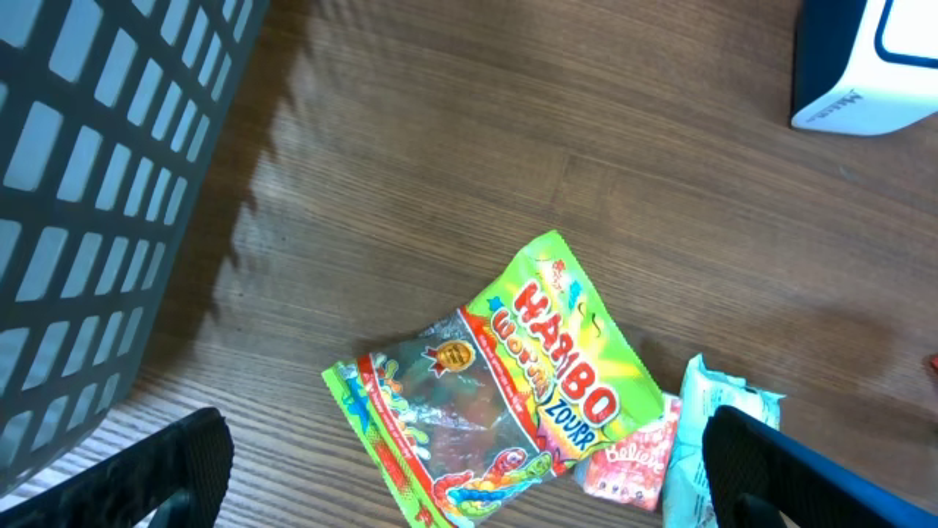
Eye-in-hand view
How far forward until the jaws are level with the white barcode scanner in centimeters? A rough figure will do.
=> About 26 cm.
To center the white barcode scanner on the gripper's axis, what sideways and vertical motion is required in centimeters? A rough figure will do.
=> 26 cm right, 4 cm up.
